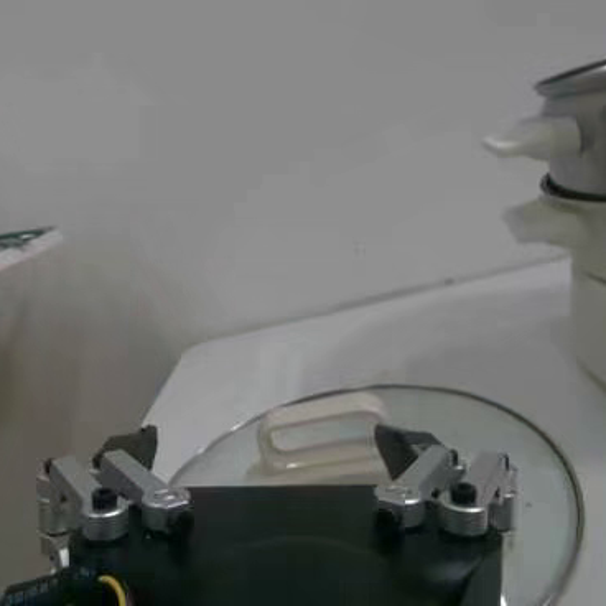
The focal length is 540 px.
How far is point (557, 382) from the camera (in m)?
0.417
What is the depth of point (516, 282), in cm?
63.1
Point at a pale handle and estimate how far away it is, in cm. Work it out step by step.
Position in the image: (542, 137)
Edges: (484, 139), (580, 139)
Apparent span = 580 - 484 = 96 px
Actual span ~ 6.4 cm
Distance from the camera = focal length * actual span / apparent span = 540 * 6.4 / 96 = 36.0 cm
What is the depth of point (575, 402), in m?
0.388
